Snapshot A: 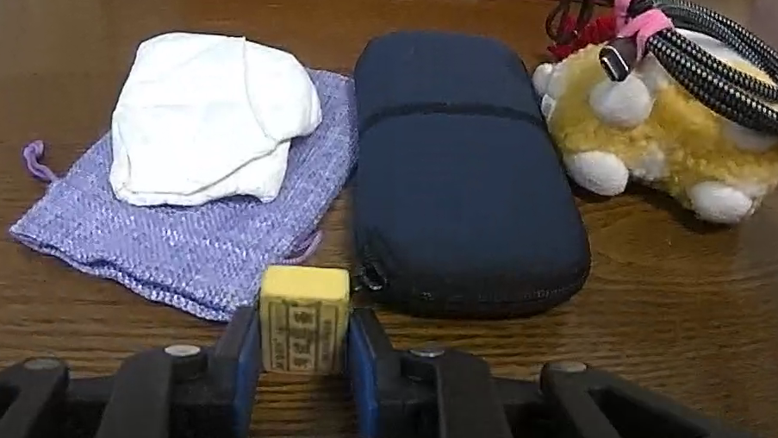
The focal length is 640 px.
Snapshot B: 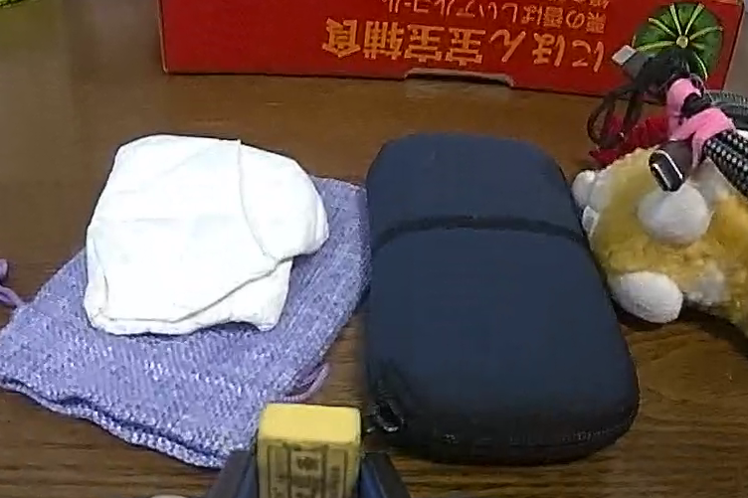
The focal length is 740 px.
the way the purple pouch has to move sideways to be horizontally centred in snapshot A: right.
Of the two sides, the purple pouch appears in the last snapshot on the left.
